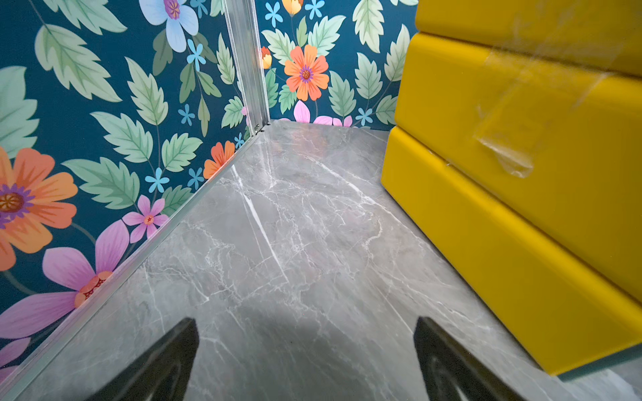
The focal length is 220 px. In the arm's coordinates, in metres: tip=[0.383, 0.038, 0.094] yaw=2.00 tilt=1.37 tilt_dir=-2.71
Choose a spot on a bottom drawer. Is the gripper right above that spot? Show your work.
Bottom drawer: pixel (573, 320)
Where the gripper would land: (314, 390)
Offset right in the picture: about 0.146 m
Offset up in the picture: about 0.016 m
Picture right, in the arm's axes = (cos(yaw), sin(yaw)) = (cos(2.00), sin(2.00)) = (-0.416, 0.909)
Picture up, in the arm's axes = (-sin(yaw), cos(yaw)) = (-0.909, -0.416)
Move = offset right * picture right + offset up * picture up = 0.146 * (-0.416, 0.909) + 0.016 * (-0.909, -0.416) = (-0.075, 0.126) m
New position = tip + move = (0.383, 0.038) + (-0.075, 0.126) = (0.308, 0.164) m
Length of the move = sqrt((-0.075)^2 + 0.126^2) = 0.147 m
Lined up (within 0.02 m)? 0.147 >= 0.02, so no
